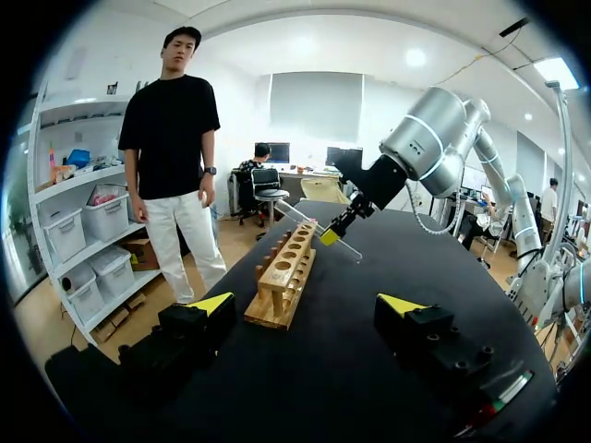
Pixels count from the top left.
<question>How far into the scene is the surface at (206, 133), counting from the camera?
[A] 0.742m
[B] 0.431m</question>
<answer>A</answer>
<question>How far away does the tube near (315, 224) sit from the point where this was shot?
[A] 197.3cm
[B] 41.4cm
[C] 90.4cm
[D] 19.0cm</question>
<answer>B</answer>
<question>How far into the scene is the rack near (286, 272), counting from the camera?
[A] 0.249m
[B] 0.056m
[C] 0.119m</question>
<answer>A</answer>
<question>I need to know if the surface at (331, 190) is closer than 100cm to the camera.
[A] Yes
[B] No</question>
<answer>B</answer>
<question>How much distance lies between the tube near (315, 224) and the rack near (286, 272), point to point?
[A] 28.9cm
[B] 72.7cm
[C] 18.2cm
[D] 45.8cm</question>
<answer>C</answer>
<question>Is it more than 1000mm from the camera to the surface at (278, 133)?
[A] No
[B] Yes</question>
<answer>B</answer>
